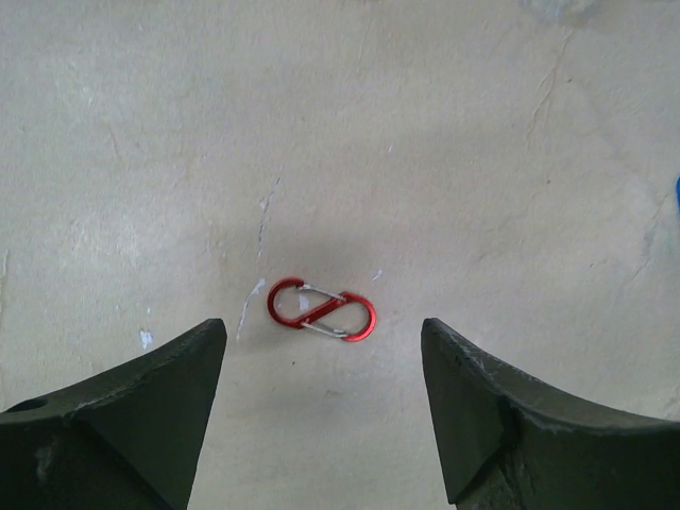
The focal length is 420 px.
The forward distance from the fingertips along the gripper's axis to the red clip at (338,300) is 3.5 cm.
